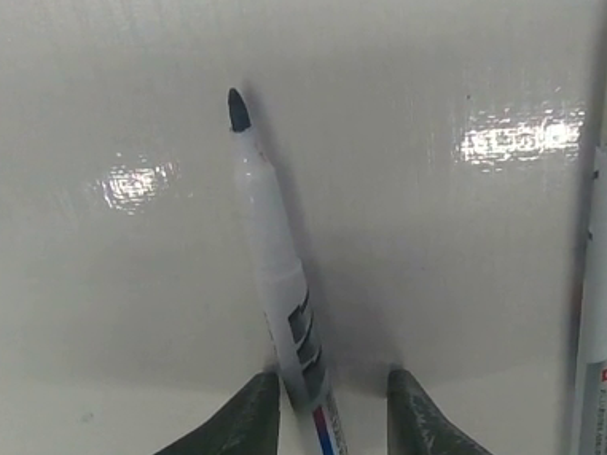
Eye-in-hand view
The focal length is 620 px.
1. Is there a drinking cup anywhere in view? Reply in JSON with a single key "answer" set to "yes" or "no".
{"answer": "no"}
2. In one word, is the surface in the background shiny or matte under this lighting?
Shiny
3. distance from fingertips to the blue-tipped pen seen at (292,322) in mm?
~23 mm
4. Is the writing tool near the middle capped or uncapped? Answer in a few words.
Uncapped, with its tip exposed
